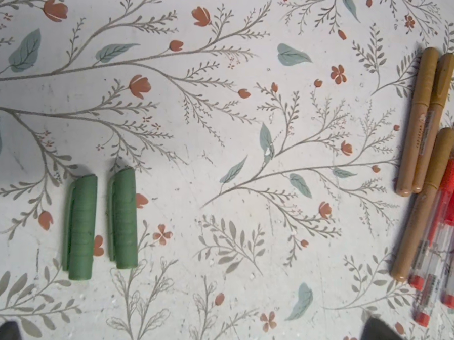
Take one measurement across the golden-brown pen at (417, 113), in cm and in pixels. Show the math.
Real span: about 13.7 cm
Opposite edges: (401, 196), (431, 47)
Apparent span = sqrt((431 - 401)^2 + (196 - 47)^2) = 152 px
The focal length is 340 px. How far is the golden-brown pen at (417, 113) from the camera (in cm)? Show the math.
Depth = focal length * real span / apparent span = 340 * 13.7 / 152 = 30.6 cm
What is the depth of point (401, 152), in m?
0.293
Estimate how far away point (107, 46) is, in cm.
23.6
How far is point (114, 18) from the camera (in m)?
0.242
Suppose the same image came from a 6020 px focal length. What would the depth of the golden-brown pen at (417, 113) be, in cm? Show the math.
Depth = focal length * real span / apparent span = 6020 * 13.7 / 152 = 542.6 cm
